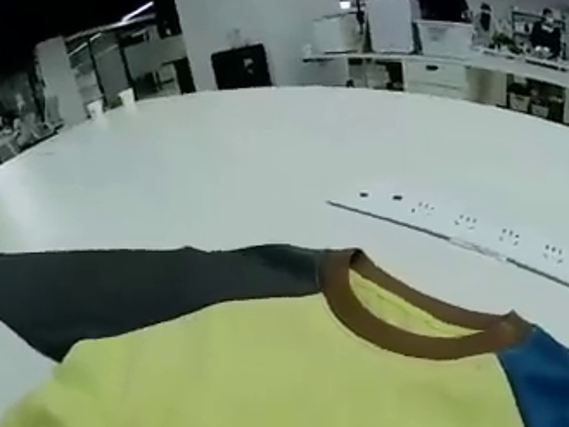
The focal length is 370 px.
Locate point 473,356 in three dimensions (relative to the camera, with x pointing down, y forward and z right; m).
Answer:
(0.071, 0.166, 0.103)

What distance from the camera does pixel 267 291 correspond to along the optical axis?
243 millimetres

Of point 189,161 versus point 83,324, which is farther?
point 189,161

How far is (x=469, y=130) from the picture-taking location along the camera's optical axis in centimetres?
55.1

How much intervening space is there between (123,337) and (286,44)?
2.748 metres

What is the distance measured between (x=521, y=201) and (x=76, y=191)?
2.094ft

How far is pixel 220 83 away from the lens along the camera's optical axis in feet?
8.508

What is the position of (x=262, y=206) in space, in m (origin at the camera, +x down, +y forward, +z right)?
(-0.007, 0.372, -0.023)

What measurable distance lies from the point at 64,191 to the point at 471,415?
26.15 inches

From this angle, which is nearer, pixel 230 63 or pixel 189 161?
pixel 189 161

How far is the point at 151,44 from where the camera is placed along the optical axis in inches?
195.40

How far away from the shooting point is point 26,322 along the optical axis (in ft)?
0.831

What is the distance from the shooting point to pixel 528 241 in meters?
0.267

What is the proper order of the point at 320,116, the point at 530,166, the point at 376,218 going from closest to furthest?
the point at 376,218 < the point at 530,166 < the point at 320,116

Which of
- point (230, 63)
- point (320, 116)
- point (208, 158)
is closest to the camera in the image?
point (208, 158)

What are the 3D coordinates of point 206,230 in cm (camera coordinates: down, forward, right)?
(1.6, 34.3, -7.4)

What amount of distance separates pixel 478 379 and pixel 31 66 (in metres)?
6.095

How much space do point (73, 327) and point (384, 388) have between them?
0.228m

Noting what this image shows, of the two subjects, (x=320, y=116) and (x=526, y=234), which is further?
(x=320, y=116)

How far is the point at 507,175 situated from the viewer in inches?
15.19

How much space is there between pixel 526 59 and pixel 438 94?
10.862ft

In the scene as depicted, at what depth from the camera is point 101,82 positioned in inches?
190.72

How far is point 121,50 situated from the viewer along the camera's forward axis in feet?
16.062
